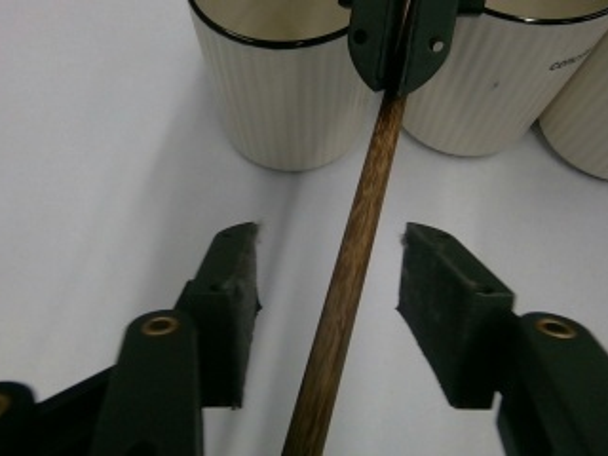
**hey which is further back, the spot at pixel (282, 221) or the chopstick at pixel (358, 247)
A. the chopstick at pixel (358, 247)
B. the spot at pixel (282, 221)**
B. the spot at pixel (282, 221)

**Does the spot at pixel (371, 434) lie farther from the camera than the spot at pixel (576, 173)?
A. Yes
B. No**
B. No

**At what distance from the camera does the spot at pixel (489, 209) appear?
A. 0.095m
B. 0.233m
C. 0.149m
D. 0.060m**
B. 0.233m

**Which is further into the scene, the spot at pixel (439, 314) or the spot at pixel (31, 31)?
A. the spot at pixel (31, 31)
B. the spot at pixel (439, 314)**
A. the spot at pixel (31, 31)

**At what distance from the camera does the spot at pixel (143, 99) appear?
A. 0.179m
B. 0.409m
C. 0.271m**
C. 0.271m

